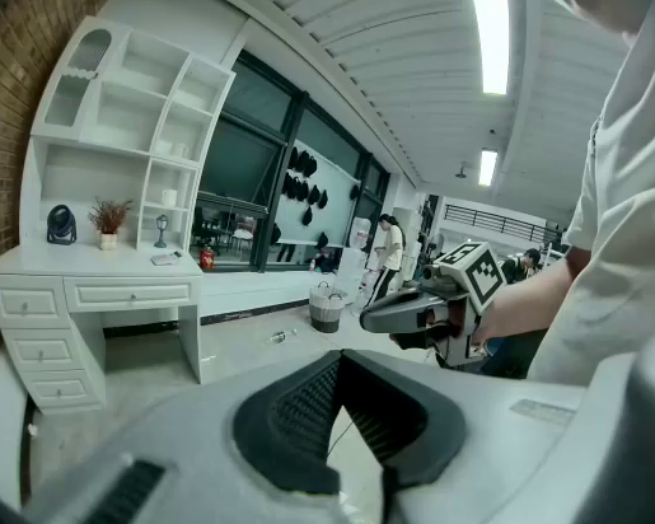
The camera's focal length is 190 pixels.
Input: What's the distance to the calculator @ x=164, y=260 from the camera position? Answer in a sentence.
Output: It's roughly 2.5 ft from the lens.
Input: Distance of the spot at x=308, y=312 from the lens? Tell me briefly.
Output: Looks like 7.8 ft.
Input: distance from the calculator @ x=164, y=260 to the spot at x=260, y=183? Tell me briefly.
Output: Roughly 4.8 ft.
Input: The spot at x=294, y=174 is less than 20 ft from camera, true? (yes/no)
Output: yes
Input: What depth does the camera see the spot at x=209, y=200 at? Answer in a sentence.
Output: It's about 5.2 ft away.
